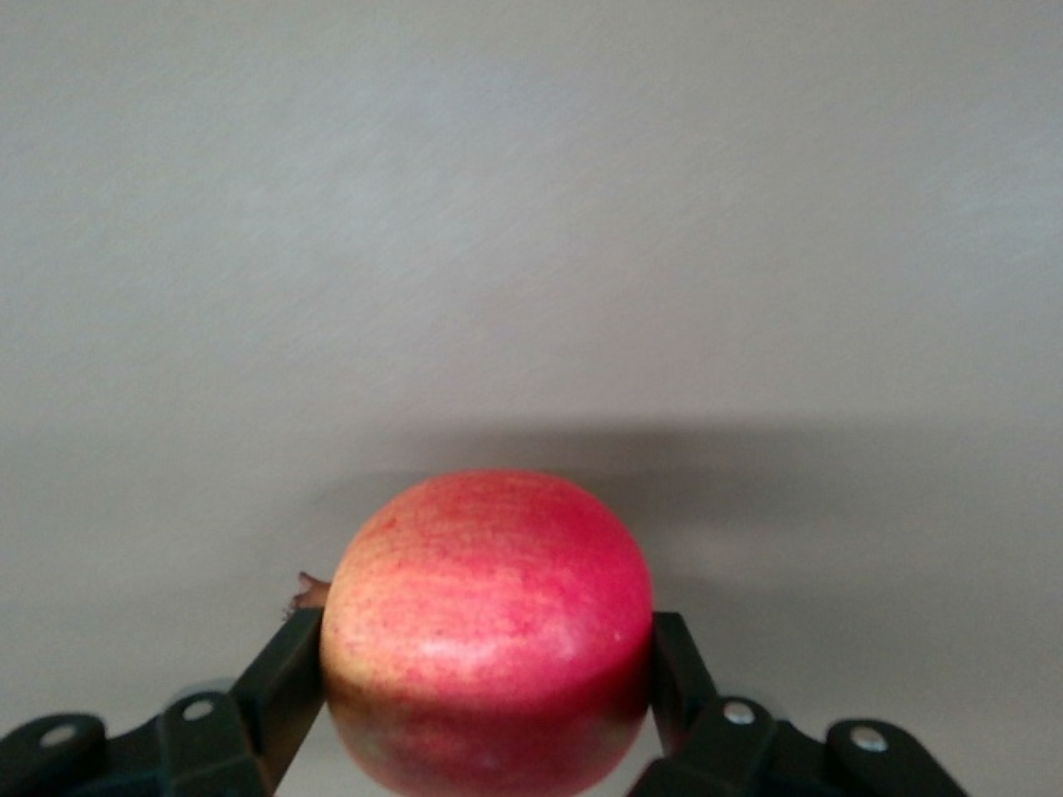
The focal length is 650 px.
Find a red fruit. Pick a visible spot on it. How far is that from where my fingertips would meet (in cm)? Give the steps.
Where the fingertips would meet: at (493, 635), depth ≈ 16.4 cm
Red fruit: at (485, 631), depth ≈ 12.3 cm
Ahead = object depth - fingertip depth = 12.3 - 16.4 = -4.1 cm
Right of the fingertips ≈ 0.1 cm
Down from the fingertips ≈ -1.5 cm
Straight-line distance = √(ahead² + right² + down²) = √((-4.1)² + 0.1² + (-1.5)²) = 4.4 cm
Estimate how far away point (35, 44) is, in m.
0.179
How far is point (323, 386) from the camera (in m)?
0.189
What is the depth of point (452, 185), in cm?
18.4
